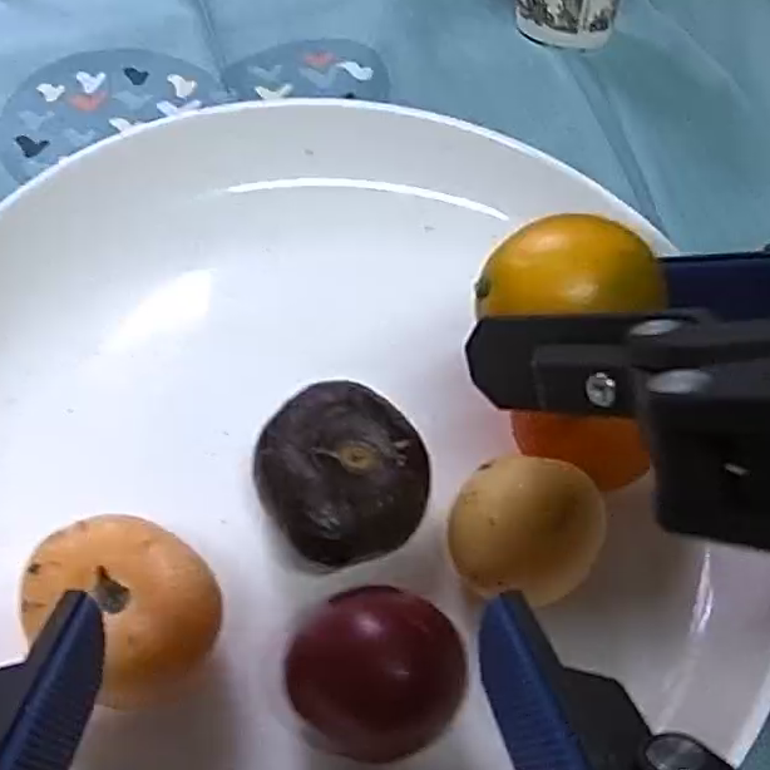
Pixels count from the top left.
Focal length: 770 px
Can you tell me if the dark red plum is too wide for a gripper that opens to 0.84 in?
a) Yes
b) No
a)
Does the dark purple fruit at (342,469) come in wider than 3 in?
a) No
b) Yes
a)
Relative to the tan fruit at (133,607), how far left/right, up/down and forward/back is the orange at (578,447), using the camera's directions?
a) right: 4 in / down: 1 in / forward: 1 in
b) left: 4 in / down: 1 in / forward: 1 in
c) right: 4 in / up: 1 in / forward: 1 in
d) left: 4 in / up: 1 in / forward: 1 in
c)
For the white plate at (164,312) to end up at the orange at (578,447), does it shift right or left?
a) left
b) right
b)
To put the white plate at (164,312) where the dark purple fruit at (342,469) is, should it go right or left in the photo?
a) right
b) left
a)
